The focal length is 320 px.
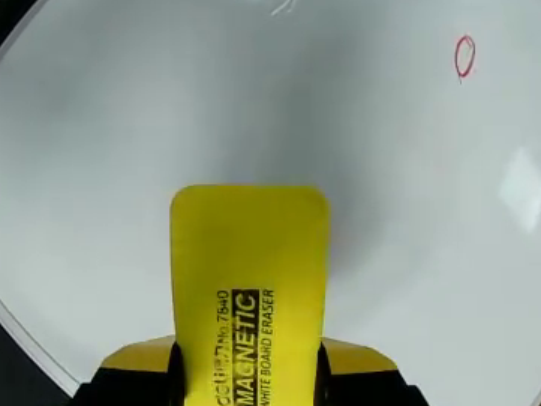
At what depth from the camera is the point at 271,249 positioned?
8.8 cm

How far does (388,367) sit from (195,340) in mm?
58

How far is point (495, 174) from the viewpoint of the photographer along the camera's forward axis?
179 mm

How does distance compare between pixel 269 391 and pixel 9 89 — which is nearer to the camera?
pixel 269 391

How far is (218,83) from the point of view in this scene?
175mm

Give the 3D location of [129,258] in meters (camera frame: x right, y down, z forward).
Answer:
(-0.081, 0.032, 0.168)

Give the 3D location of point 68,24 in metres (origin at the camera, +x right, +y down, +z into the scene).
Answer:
(-0.151, -0.137, 0.175)

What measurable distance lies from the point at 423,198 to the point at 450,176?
0.026m

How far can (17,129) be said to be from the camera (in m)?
0.170

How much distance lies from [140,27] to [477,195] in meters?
0.251

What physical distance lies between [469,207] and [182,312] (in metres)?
0.183

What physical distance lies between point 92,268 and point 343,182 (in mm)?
158

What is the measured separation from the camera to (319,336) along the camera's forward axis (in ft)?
0.292

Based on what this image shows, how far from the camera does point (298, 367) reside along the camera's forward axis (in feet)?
0.285

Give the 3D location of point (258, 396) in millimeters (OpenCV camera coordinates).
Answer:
(-3, 60, 86)

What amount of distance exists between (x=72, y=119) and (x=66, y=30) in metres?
0.079

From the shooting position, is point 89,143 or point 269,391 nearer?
point 269,391

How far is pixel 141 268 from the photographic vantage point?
16.8cm

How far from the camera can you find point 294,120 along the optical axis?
0.575 ft

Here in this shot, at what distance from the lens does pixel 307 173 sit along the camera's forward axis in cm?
17.4
